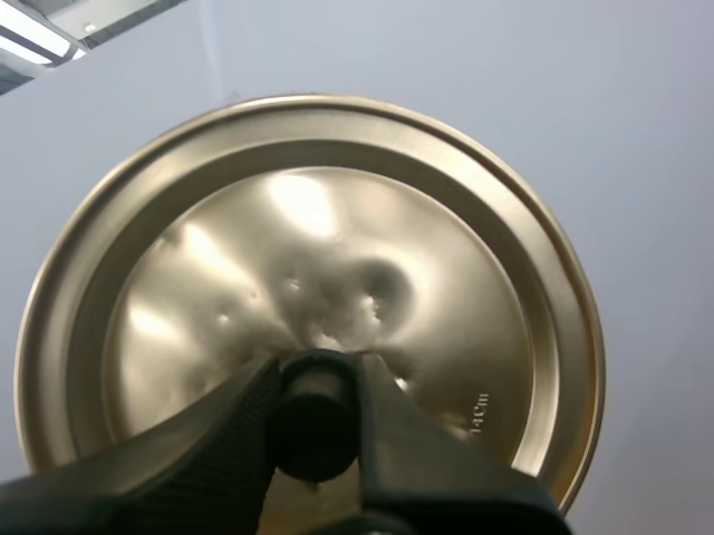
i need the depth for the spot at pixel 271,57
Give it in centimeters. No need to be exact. The scene depth at the spot at pixel 271,57 is 37 cm.
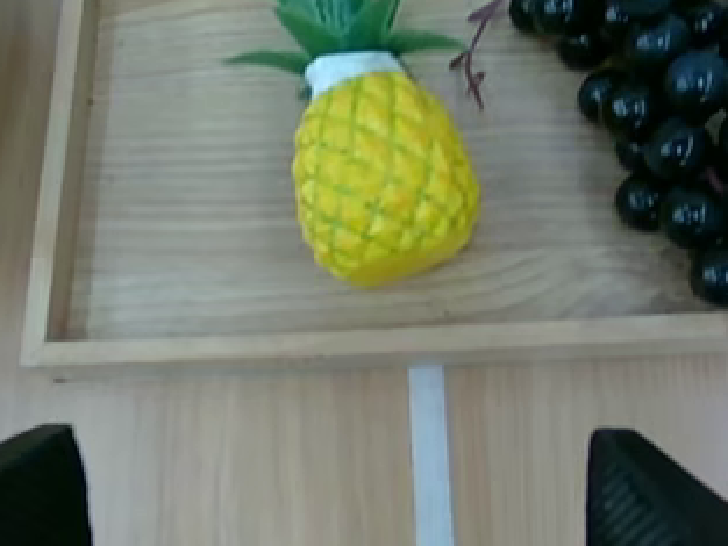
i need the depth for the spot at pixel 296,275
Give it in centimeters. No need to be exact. The scene depth at the spot at pixel 296,275 is 32 cm.
